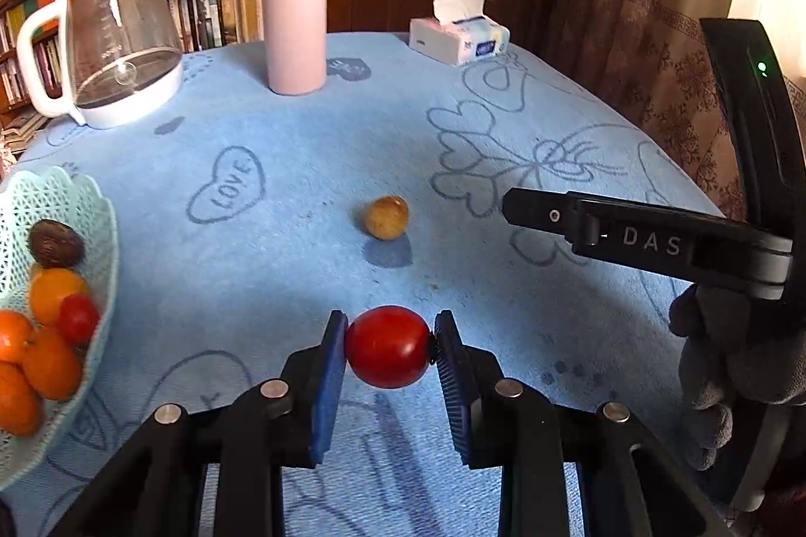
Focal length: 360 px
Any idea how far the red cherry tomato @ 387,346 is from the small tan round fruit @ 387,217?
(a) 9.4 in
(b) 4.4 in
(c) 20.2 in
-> (b) 4.4 in
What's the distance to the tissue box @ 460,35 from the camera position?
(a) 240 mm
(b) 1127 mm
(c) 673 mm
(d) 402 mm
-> (d) 402 mm
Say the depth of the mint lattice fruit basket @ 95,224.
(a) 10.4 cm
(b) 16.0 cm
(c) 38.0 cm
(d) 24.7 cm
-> (b) 16.0 cm
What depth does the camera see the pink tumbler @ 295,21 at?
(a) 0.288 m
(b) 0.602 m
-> (a) 0.288 m
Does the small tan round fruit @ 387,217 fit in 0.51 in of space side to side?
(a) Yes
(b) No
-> (b) No
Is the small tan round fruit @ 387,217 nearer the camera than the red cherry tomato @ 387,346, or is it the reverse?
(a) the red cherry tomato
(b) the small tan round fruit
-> (a) the red cherry tomato
